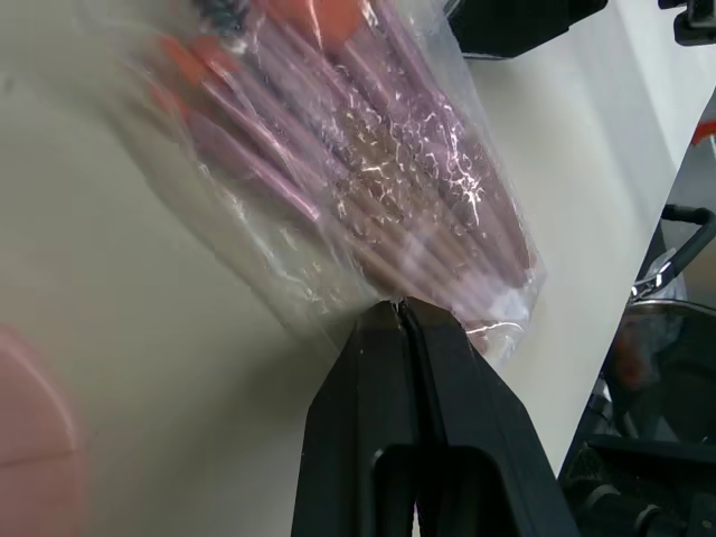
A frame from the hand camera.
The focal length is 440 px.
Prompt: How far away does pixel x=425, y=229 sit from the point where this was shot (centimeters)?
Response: 10.5

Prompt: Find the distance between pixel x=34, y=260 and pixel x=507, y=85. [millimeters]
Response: 131

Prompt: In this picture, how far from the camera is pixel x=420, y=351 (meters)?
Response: 0.072

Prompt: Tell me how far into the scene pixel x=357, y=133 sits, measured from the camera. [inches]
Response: 3.7

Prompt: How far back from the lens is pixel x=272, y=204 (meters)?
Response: 0.083

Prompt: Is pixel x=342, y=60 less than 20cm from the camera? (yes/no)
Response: Yes.

